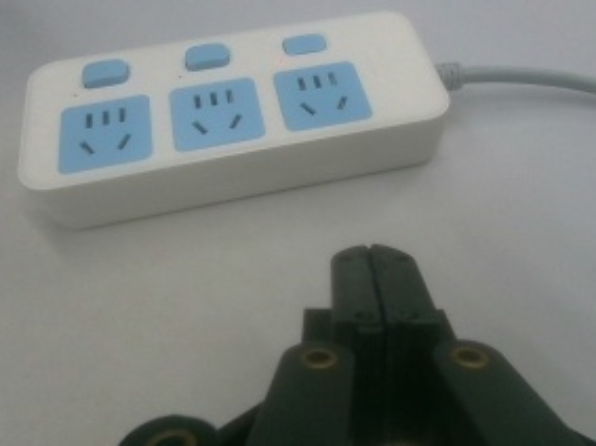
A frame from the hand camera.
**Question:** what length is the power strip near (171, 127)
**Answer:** about 16.5 cm

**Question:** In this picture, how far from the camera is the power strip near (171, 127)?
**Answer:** about 17.5 cm

